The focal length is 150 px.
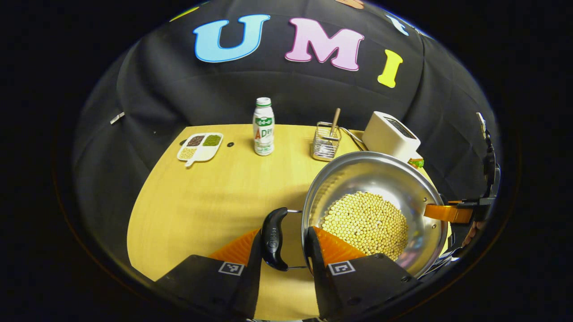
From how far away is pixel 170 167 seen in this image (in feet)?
1.286

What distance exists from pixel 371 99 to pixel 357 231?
76.9cm

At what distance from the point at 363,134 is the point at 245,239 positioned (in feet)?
1.992

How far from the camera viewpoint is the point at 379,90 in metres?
0.562

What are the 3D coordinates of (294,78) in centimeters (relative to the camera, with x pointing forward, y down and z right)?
(53.5, -43.9, 4.3)

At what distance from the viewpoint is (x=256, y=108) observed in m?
0.360

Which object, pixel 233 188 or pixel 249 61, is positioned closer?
pixel 233 188

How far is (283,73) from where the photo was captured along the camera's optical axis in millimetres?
514

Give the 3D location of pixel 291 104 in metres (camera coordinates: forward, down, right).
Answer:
(0.639, -0.325, 0.029)

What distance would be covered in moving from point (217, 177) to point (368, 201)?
1.288 feet

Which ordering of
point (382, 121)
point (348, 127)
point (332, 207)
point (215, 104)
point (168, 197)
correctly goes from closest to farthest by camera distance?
point (332, 207)
point (168, 197)
point (382, 121)
point (215, 104)
point (348, 127)

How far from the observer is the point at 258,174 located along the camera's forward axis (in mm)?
409

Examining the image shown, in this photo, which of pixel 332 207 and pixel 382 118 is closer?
pixel 332 207

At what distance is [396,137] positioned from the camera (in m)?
0.342

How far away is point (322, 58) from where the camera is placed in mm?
455

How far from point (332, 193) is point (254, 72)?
617 mm

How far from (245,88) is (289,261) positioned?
0.721 meters

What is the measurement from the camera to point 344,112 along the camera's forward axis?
2.210 ft

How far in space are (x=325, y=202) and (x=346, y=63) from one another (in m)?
0.688

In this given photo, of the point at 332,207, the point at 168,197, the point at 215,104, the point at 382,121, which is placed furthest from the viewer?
the point at 215,104

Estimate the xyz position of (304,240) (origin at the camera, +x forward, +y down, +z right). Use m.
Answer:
(0.119, 0.083, 0.018)

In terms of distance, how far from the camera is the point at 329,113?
0.683 m
